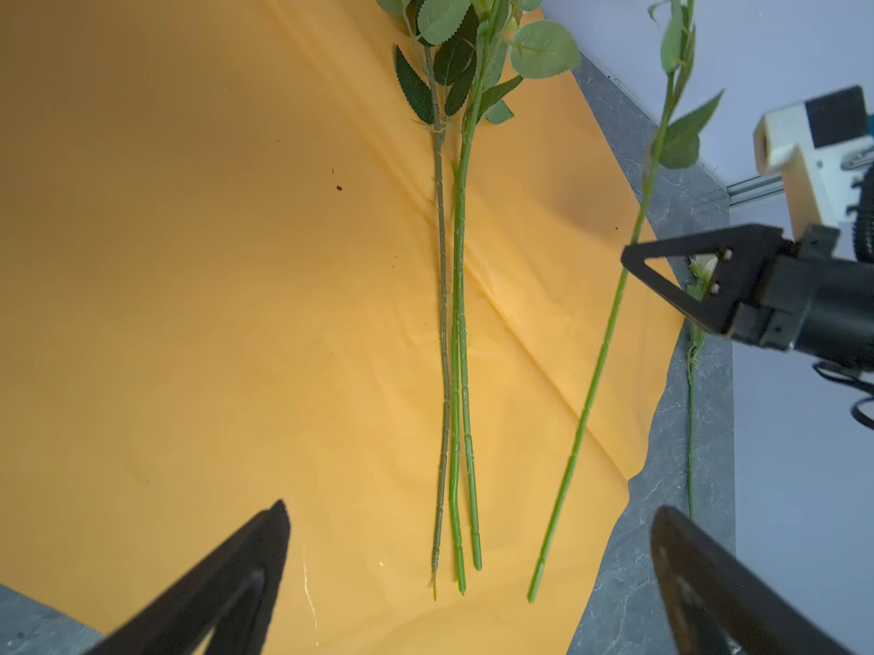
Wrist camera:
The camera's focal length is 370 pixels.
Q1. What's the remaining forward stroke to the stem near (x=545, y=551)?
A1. 14.9 cm

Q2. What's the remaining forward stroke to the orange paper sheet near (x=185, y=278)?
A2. 13.0 cm

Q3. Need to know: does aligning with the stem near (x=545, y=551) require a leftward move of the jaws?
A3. no

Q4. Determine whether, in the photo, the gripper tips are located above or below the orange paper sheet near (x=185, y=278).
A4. below

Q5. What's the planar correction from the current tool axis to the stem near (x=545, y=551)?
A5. right: 8.2 cm, down: 23.5 cm

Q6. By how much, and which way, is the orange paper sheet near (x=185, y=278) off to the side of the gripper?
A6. left: 14.6 cm

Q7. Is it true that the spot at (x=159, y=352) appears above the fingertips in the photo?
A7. yes

